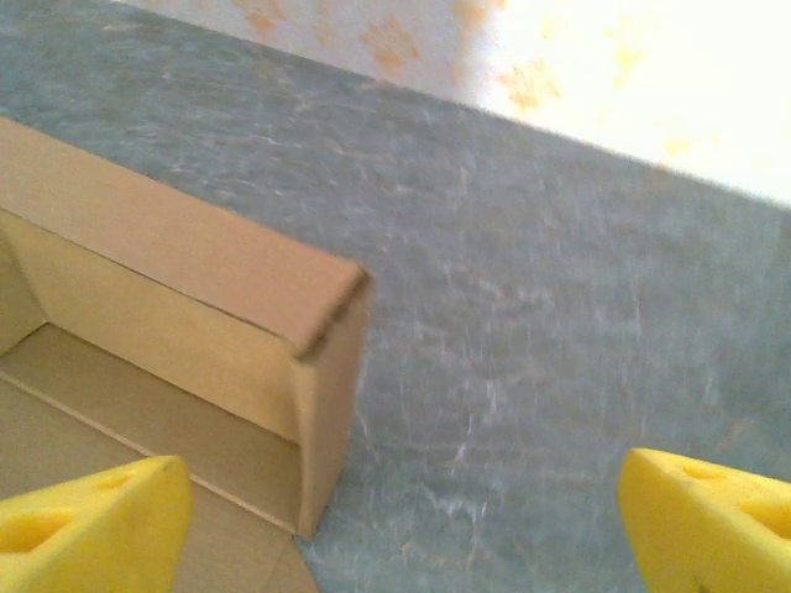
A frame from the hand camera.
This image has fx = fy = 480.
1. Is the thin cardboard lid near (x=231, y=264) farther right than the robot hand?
nope
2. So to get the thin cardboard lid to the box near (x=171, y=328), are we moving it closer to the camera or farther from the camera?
farther
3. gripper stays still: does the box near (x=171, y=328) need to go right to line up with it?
yep
